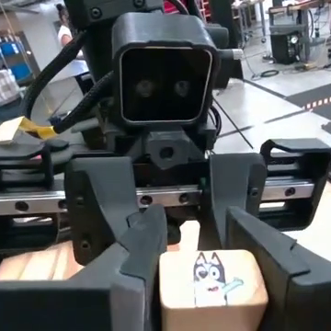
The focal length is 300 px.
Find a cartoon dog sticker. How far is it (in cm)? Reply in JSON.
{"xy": [212, 277], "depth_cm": 7.1}
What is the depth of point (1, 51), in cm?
421.0
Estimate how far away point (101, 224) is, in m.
0.126
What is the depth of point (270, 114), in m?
3.007
